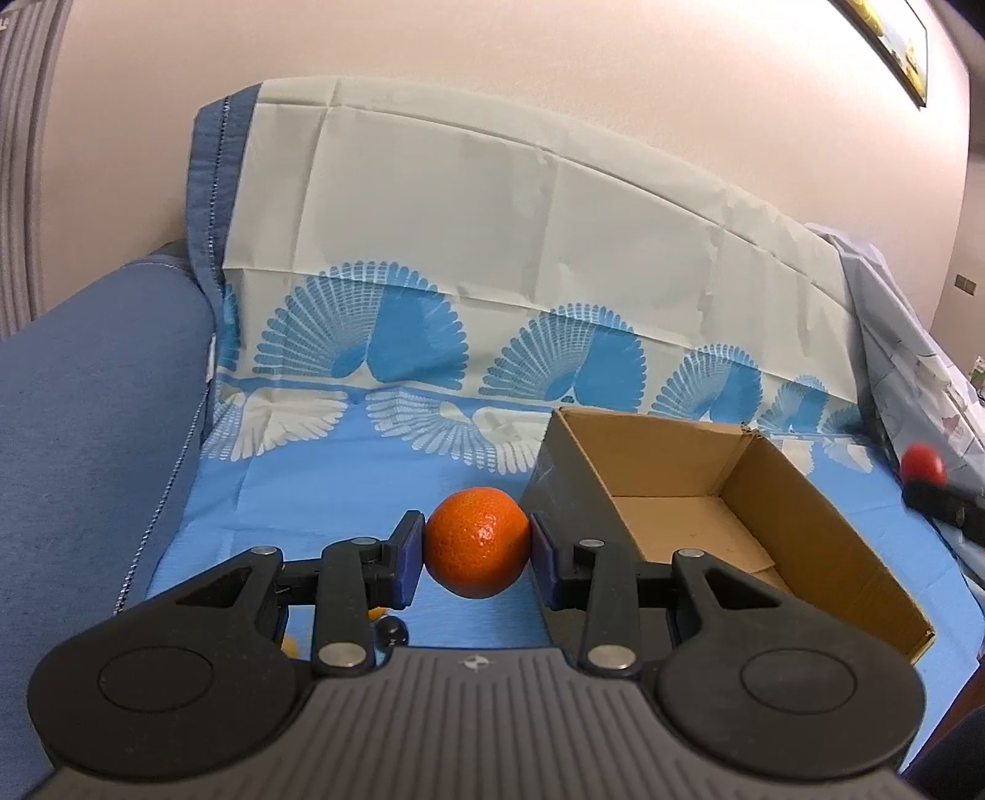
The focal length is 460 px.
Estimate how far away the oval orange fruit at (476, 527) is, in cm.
14.6
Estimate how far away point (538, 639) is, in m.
0.343
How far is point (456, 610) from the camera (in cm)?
35.0
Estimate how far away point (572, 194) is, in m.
0.566
